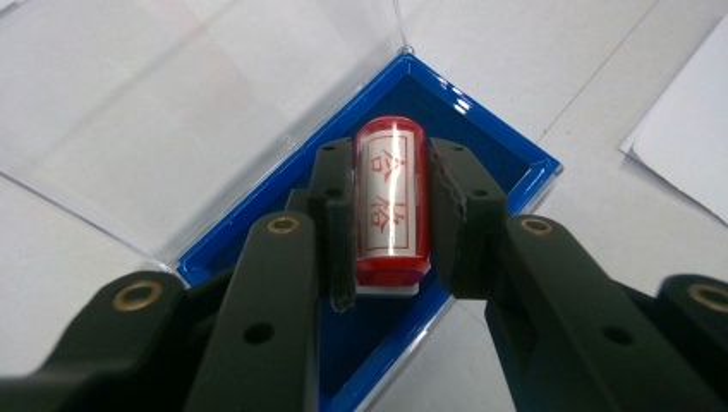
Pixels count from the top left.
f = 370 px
1. For this image, determine the depth of the red cylindrical stamp. [inches] Format: JSON
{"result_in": 4.0}
